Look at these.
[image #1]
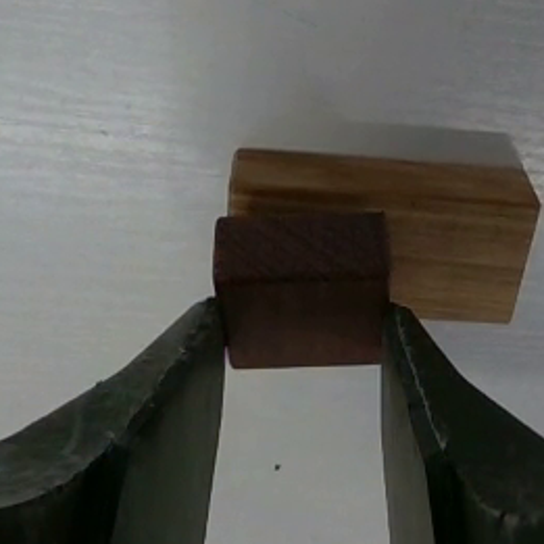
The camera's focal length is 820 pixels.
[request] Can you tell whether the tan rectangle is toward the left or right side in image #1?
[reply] Right.
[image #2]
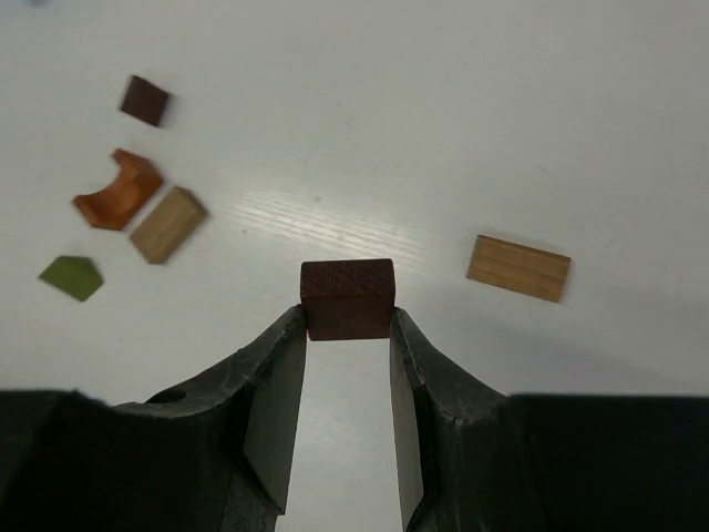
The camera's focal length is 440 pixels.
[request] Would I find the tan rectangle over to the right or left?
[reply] Right.
